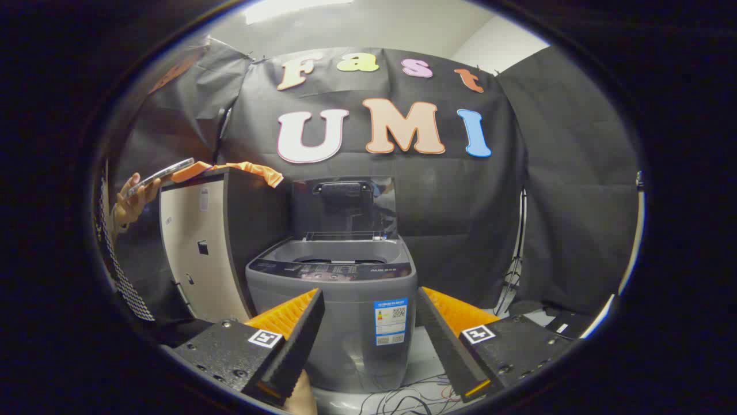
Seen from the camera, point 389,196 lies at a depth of 61.3 cm.
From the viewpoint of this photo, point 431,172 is 69.5 cm away.
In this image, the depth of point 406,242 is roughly 69.9 cm.
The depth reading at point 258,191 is 43.7 cm.
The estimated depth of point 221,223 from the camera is 31.0 cm.
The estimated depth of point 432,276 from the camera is 72.9 cm.
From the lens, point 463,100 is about 69.0 cm away.
